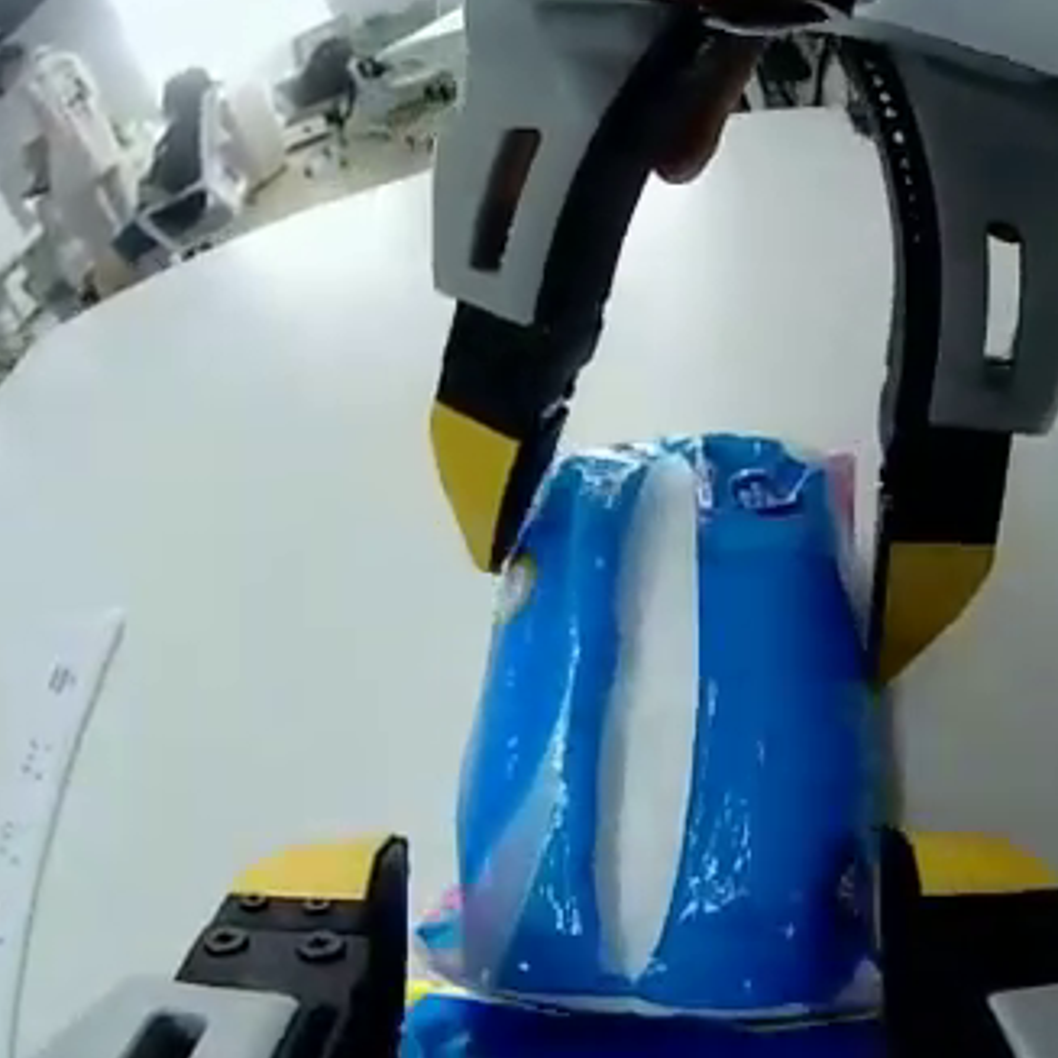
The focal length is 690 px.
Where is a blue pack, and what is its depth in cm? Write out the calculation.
Location: (719, 684)
Edge pixels: (476, 717), (871, 728)
Span in pixels = sqrt((871 - 476)^2 + (728 - 717)^2) = 395 px
Physical span: about 7.5 cm
Distance = focal length * physical span / span in pixels = 690 * 7.5 / 395 = 13.1 cm
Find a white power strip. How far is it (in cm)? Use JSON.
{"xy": [66, 668], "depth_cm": 24.2}
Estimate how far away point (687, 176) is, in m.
0.12
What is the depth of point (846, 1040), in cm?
8.9
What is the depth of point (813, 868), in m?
0.10
